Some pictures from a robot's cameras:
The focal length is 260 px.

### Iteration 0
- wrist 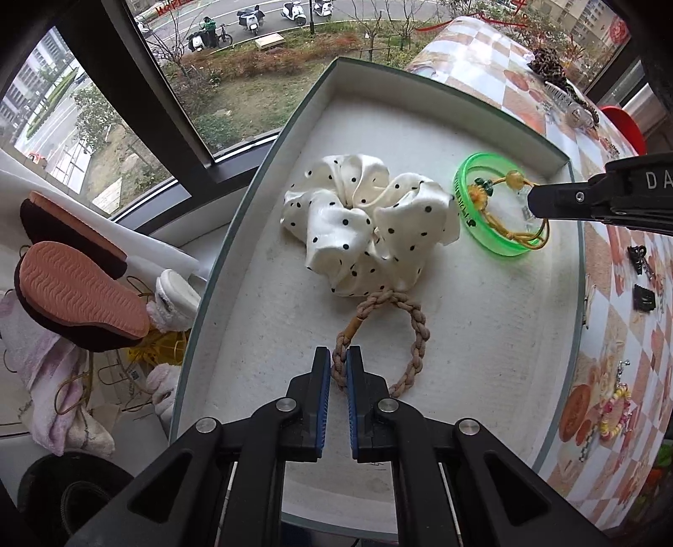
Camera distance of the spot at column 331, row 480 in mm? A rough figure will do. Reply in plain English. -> Measured from the camera, the spot at column 331, row 480 is 123 mm away.
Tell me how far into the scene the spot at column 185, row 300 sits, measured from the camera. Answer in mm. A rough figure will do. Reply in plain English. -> Relative to the camera, the spot at column 185, row 300 sits at a depth of 492 mm.

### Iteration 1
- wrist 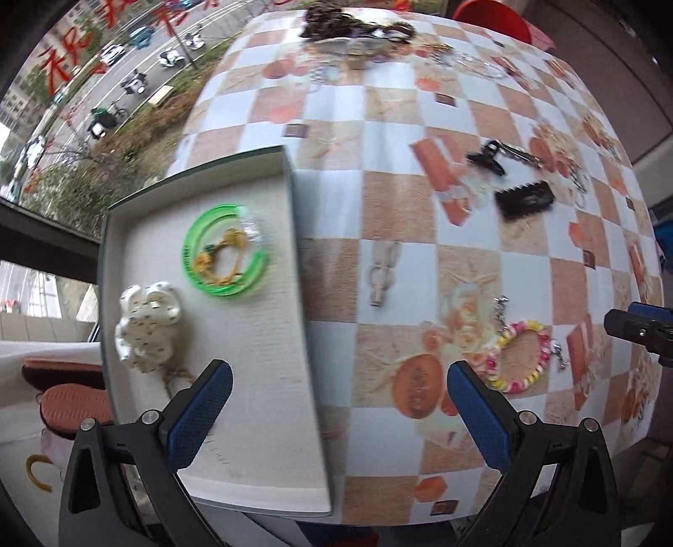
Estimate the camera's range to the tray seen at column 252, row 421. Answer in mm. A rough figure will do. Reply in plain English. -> From the viewpoint of this photo, the tray seen at column 252, row 421 is 183 mm away.
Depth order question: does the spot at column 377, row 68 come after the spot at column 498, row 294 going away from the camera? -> Yes
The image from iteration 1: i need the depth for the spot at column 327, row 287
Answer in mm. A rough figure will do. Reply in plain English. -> Relative to the camera, the spot at column 327, row 287 sits at a depth of 201 mm.

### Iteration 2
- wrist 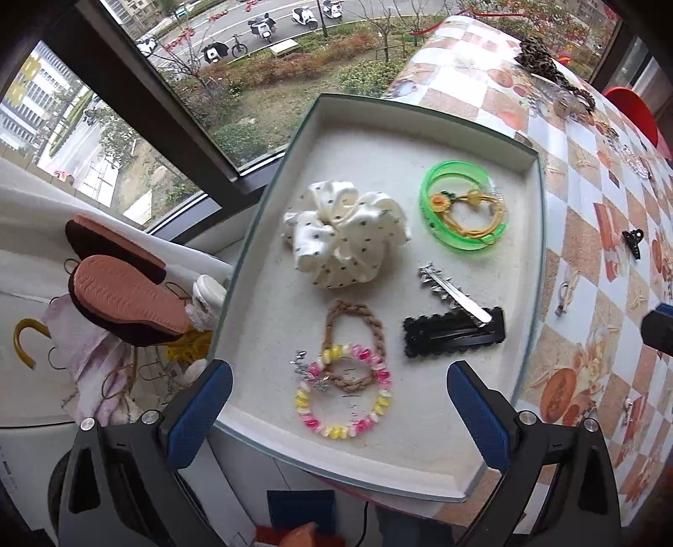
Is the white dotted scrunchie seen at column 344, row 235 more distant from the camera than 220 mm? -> No
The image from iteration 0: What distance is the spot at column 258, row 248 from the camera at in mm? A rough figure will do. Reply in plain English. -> The spot at column 258, row 248 appears at a camera distance of 146 mm.
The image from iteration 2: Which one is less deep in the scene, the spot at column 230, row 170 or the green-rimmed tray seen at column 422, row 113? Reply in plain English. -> Between the spot at column 230, row 170 and the green-rimmed tray seen at column 422, row 113, the one closer to the camera is the green-rimmed tray seen at column 422, row 113.
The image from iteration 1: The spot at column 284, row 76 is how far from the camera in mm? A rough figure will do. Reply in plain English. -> As far as I can tell, the spot at column 284, row 76 is 239 mm from the camera.
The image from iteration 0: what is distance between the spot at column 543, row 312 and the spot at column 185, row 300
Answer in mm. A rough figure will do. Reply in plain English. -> The 3D distance between the spot at column 543, row 312 and the spot at column 185, row 300 comes to 593 mm.
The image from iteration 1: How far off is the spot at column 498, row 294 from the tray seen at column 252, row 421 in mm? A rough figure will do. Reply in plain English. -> Measured in 3D, the distance from the tray seen at column 252, row 421 to the spot at column 498, row 294 is 231 mm.
